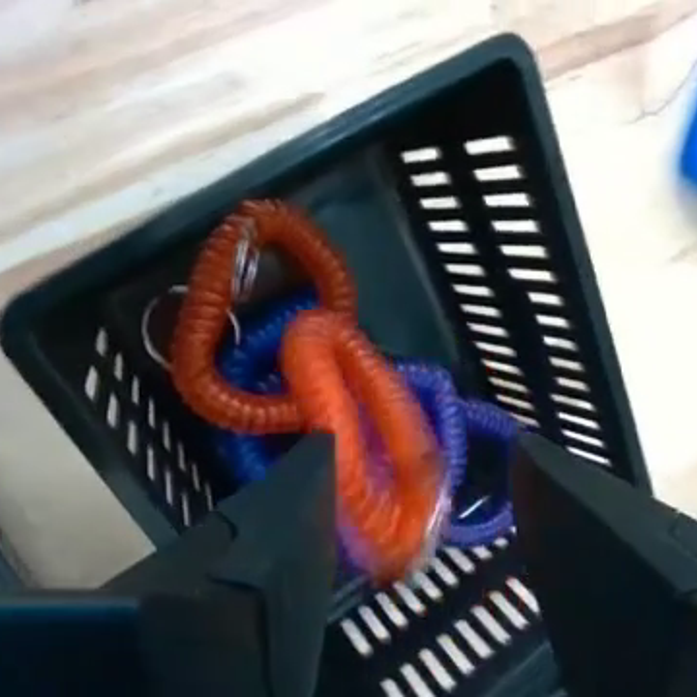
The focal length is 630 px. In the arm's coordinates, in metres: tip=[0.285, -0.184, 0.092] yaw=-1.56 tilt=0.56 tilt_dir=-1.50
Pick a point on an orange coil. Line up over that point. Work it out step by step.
Orange coil: at (248, 413)
Spot straight below the gripper: (317, 394)
Offset right in the picture: about -0.011 m
Offset up in the picture: about -0.008 m
Picture right, in the arm's axes = (cos(yaw), sin(yaw)) = (cos(-1.56), sin(-1.56)) = (0.011, -1.000)
Picture up, in the arm's axes = (-sin(yaw), cos(yaw)) = (1.000, 0.011)
Move = offset right * picture right + offset up * picture up = -0.011 * (0.011, -1.000) + (-0.008) * (1.000, 0.011) = (-0.008, 0.011) m
Target = tip + move = (0.285, -0.184) + (-0.008, 0.011) = (0.277, -0.173) m
Distance to move = sqrt((-0.008)^2 + 0.011^2) = 0.014 m
Lined up before the move (within 0.02 m)? 0.014 < 0.02, so yes
